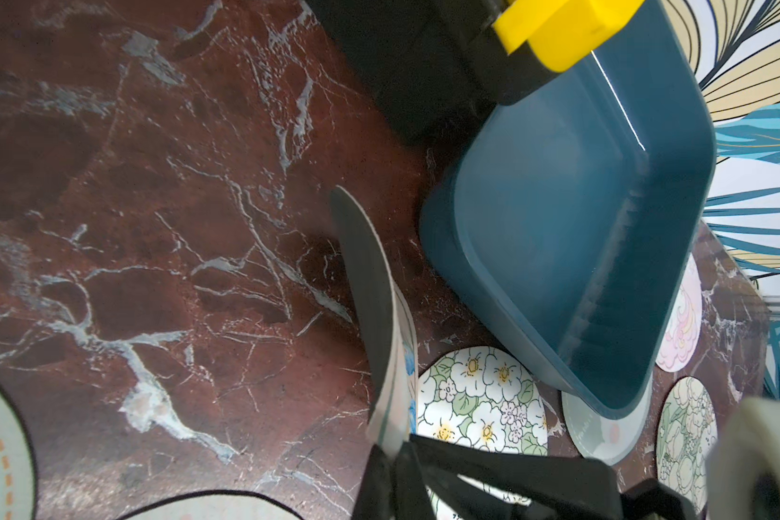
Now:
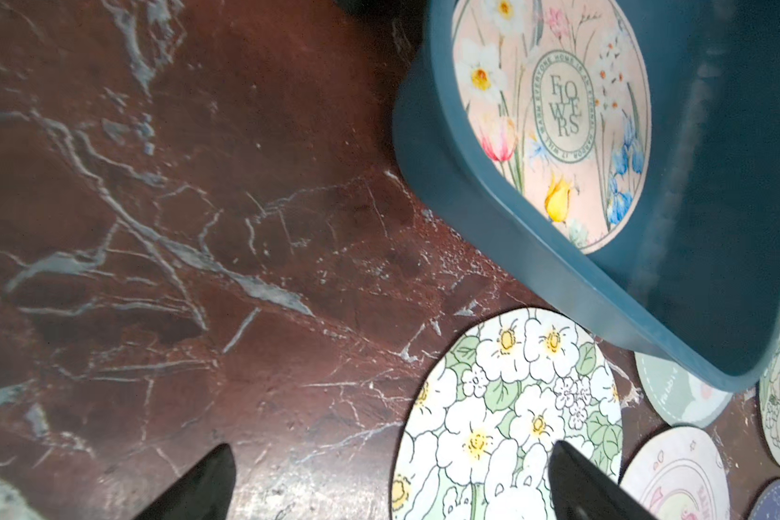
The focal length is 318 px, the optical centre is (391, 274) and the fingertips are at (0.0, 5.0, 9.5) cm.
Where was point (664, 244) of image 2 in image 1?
[587, 319]
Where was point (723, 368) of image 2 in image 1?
[606, 403]
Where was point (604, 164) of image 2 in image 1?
[552, 260]
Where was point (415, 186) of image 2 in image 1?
[427, 252]
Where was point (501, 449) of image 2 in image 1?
[459, 443]
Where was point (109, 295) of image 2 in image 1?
[242, 287]
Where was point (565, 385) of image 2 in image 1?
[508, 407]
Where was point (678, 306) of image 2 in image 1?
[589, 362]
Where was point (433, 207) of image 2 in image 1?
[436, 267]
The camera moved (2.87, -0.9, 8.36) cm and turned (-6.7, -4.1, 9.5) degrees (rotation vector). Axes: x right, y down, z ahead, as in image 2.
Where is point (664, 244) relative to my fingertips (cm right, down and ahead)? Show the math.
Same point in image 1: (587, 319)
Lens distortion: small
With the camera's turn undone = (587, 319) rotated by (6.7, 4.1, -9.5) degrees = (621, 247)
Parallax in x = 621 - 664 = -43 px
Pixels from centre = 621 - 391 = 230 px
Depth = (focal length · move right - pixels from centre · move ahead) / parallax = (318 · 2.87 - 230 · 8.36) / (-43) = (912.66 - 1922.8) / (-43) = -1010.14 / (-43) = 23.5 cm
Right of the camera = (x - centre x) · depth / focal length = (664 - 391) · 23.5 / 318 = 20.2 cm
Down from the camera = (y - centre y) · depth / focal length = (244 - 274) · 23.5 / 318 = -2.2 cm
Offset = (right, down, depth) - fingertips = (20.2, -2.2, 23.5) - (0.0, 5.0, 9.5) = (20.2, -7.2, 14.0) cm
If I closed now, would that point be between the fingertips? no
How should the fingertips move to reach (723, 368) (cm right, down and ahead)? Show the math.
Same point in image 1: (606, 403)
Lens distortion: small
With the camera's turn undone = (606, 403) rotated by (6.7, 4.1, -9.5) degrees = (649, 328)
Parallax in x = 649 - 723 = -74 px
Pixels from centre = 649 - 391 = 258 px
Depth = (focal length · move right - pixels from centre · move ahead) / parallax = (318 · 2.87 - 258 · 8.36) / (-74) = (912.66 - 2156.88) / (-74) = -1244.22 / (-74) = 16.8 cm
Right of the camera ≈ 17.6 cm
Down from the camera ≈ 4.7 cm
Offset = (right, down, depth) - fingertips = (17.6, 4.7, 16.8) - (0.0, 5.0, 9.5) = (17.6, -0.3, 7.3) cm
If I closed now, would that point be between the fingertips? no
